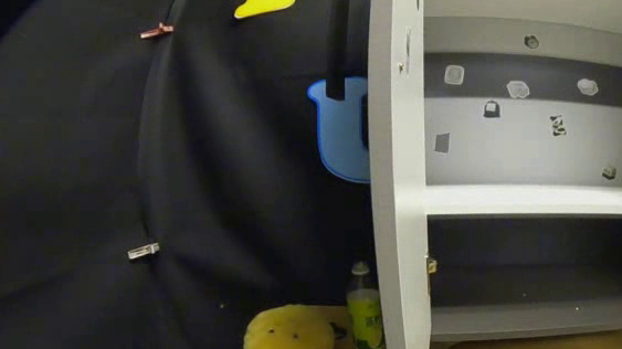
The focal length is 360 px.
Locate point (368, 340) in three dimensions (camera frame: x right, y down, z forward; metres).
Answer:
(0.085, 0.324, 0.544)

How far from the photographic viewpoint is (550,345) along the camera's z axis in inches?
17.63

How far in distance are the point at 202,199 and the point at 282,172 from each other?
236mm

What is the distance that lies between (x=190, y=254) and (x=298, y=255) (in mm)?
319

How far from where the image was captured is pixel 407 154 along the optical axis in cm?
26.8

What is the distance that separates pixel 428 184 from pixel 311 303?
46.1 centimetres

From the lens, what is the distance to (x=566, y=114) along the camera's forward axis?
1.915 feet

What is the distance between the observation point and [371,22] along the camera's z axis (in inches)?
8.46

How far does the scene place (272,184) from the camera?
88.1 cm

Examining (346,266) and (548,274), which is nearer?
(548,274)

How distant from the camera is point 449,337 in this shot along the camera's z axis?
1.328 feet

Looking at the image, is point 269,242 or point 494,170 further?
point 269,242

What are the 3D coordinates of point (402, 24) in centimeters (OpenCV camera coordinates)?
(5.6, -13.4, 24.7)

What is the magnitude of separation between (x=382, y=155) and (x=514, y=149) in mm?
552

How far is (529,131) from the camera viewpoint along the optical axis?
61.6 cm

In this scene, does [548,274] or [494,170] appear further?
[494,170]

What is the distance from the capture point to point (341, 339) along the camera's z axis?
2.053 ft
